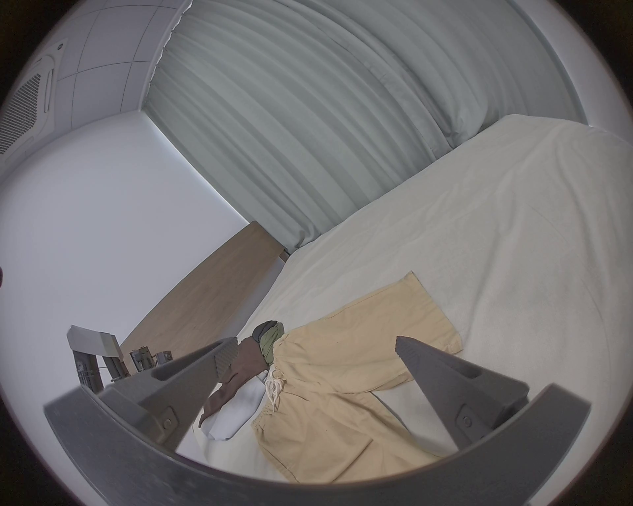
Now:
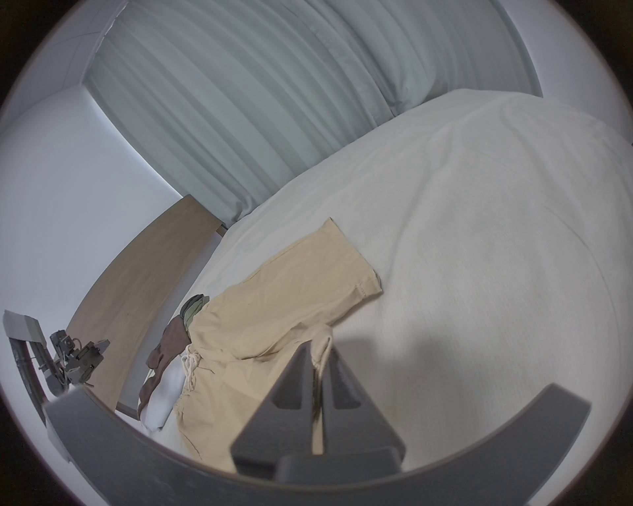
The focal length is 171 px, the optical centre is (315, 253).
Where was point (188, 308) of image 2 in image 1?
[264, 333]
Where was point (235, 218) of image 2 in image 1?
[297, 245]
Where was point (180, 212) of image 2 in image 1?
[247, 238]
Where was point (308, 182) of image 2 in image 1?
[375, 220]
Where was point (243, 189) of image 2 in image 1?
[306, 219]
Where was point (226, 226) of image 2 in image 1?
[288, 252]
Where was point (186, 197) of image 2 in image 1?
[252, 223]
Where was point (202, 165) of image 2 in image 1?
[268, 195]
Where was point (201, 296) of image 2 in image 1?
[275, 323]
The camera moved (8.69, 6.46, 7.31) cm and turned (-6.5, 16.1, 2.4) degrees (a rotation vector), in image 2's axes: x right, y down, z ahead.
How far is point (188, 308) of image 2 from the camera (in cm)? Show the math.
In image 1: (264, 333)
Lens distortion: too large to triangulate
Depth by eye ≈ 49.4 cm
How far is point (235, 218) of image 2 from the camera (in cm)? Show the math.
In image 1: (297, 245)
Lens distortion: small
Corrected for the turn = (297, 245) rotated by (6.5, -16.1, -2.4) degrees = (244, 226)
Parallax in x = 244 - 235 = 9 px, too small to triangulate
Depth by eye ≈ 130.6 cm
